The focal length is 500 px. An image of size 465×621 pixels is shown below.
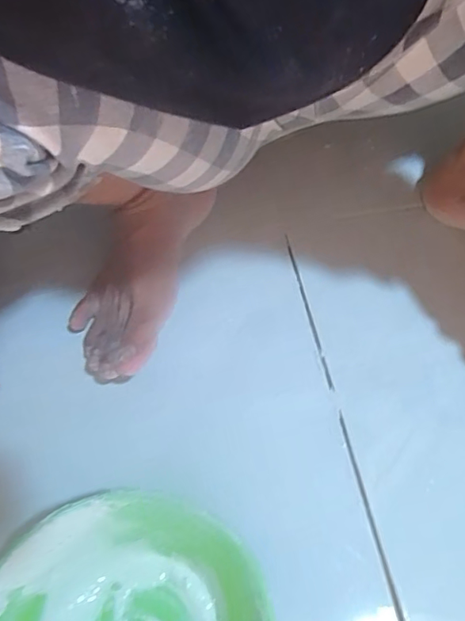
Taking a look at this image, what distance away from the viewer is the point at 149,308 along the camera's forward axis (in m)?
0.393

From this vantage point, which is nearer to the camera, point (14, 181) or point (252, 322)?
point (14, 181)

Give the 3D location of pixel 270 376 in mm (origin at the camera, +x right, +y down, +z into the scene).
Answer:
(34, 59, 436)

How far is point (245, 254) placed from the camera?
1.565ft

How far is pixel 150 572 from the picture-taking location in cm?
33.9

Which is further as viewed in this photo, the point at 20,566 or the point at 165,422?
the point at 165,422

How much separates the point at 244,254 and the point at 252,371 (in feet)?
0.368

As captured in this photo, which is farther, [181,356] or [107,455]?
[181,356]

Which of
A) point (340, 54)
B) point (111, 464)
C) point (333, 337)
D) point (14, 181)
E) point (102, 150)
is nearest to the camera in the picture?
point (340, 54)

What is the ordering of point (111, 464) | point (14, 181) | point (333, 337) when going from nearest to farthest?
point (14, 181)
point (111, 464)
point (333, 337)

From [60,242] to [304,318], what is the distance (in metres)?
0.338

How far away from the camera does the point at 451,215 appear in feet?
1.585

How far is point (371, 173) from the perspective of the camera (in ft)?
1.772

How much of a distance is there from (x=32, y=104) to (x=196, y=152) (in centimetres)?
12.2

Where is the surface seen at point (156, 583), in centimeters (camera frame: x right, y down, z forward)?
(-5.3, 19.0, 33.6)

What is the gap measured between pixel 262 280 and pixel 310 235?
2.98 inches

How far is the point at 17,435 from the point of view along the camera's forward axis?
1.293 ft

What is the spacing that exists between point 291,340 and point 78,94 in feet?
0.885

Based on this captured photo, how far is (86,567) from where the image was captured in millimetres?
324

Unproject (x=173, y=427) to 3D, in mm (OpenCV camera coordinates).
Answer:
(-49, 100, 423)

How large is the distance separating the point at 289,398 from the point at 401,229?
216 millimetres

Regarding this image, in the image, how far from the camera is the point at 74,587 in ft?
1.059

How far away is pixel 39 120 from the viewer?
221 millimetres
